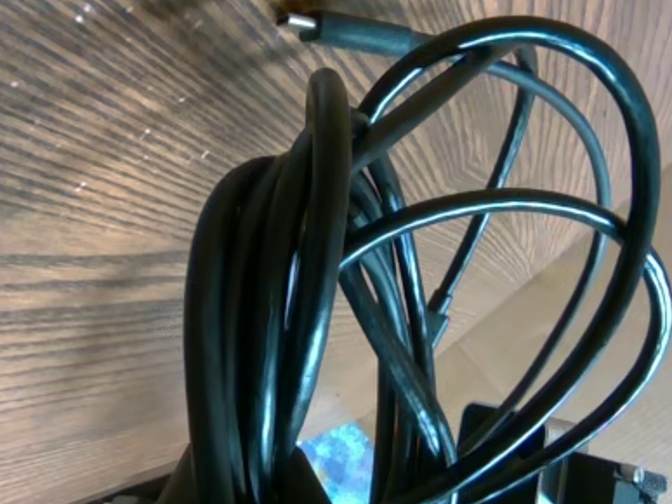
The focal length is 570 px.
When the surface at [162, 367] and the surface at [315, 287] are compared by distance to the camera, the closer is the surface at [315, 287].
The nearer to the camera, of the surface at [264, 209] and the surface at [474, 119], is the surface at [264, 209].
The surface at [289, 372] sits 79 mm from the camera.
